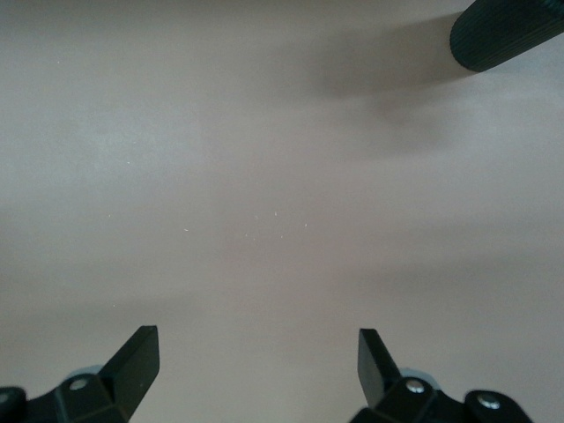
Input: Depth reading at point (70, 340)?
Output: 60.2 cm or so.
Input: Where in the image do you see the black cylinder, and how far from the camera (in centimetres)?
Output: (507, 35), 40.5 cm
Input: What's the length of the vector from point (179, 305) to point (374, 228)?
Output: Just about 35.6 cm.
